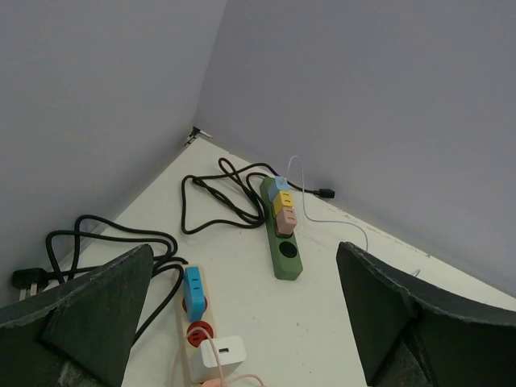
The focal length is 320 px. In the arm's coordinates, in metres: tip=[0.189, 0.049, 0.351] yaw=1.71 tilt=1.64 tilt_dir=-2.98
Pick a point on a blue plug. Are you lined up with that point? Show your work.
Blue plug: pixel (193, 292)
Where the gripper would land, going straight down: below the picture
Offset right in the picture ~ 0.013 m
Offset up in the picture ~ 0.118 m
Picture right, in the arm's axes = (cos(yaw), sin(yaw)) = (cos(1.71), sin(1.71)) = (-0.139, 0.990)
Picture up, in the arm's axes = (-sin(yaw), cos(yaw)) = (-0.990, -0.139)
Move = offset right * picture right + offset up * picture up = 0.013 * (-0.139, 0.990) + 0.118 * (-0.990, -0.139) = (-0.119, -0.004) m
Goal = tip + move = (0.189, 0.049) + (-0.119, -0.004) = (0.070, 0.045) m
Distance to move = sqrt((-0.119)**2 + (-0.004)**2) = 0.119 m
Lined up (within 0.02 m)? 0.119 >= 0.02, so no
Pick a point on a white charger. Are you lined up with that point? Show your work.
White charger: pixel (222, 353)
Where the gripper would land, going straight down: below the picture
Offset right in the picture ~ 0.056 m
Offset up in the picture ~ 0.047 m
Picture right, in the arm's axes = (cos(yaw), sin(yaw)) = (cos(1.71), sin(1.71)) = (-0.139, 0.990)
Picture up, in the arm's axes = (-sin(yaw), cos(yaw)) = (-0.990, -0.139)
Move = offset right * picture right + offset up * picture up = 0.056 * (-0.139, 0.990) + 0.047 * (-0.990, -0.139) = (-0.054, 0.049) m
Goal = tip + move = (0.189, 0.049) + (-0.054, 0.049) = (0.135, 0.098) m
Distance to move = sqrt((-0.054)**2 + 0.049**2) = 0.073 m
Lined up (within 0.02 m)? 0.073 >= 0.02, so no
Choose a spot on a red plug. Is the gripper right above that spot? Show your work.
Red plug: pixel (200, 330)
Where the gripper would land, going straight down: below the picture
Offset right in the picture ~ 0.036 m
Offset up in the picture ~ 0.092 m
Picture right, in the arm's axes = (cos(yaw), sin(yaw)) = (cos(1.71), sin(1.71)) = (-0.139, 0.990)
Picture up, in the arm's axes = (-sin(yaw), cos(yaw)) = (-0.990, -0.139)
Move = offset right * picture right + offset up * picture up = 0.036 * (-0.139, 0.990) + 0.092 * (-0.990, -0.139) = (-0.096, 0.023) m
Goal = tip + move = (0.189, 0.049) + (-0.096, 0.023) = (0.093, 0.072) m
Distance to move = sqrt((-0.096)**2 + 0.023**2) = 0.099 m
Lined up (within 0.02 m)? 0.099 >= 0.02, so no
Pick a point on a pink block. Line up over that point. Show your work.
Pink block: pixel (286, 218)
Where the gripper would land, going straight down: below the picture
Offset right in the picture ~ 0.161 m
Offset up in the picture ~ 0.305 m
Picture right, in the arm's axes = (cos(yaw), sin(yaw)) = (cos(1.71), sin(1.71)) = (-0.139, 0.990)
Picture up, in the arm's axes = (-sin(yaw), cos(yaw)) = (-0.990, -0.139)
Move = offset right * picture right + offset up * picture up = 0.161 * (-0.139, 0.990) + 0.305 * (-0.990, -0.139) = (-0.324, 0.117) m
Goal = tip + move = (0.189, 0.049) + (-0.324, 0.117) = (-0.135, 0.166) m
Distance to move = sqrt((-0.324)**2 + 0.117**2) = 0.344 m
Lined up before moving (within 0.02 m)? 0.344 >= 0.02, so no
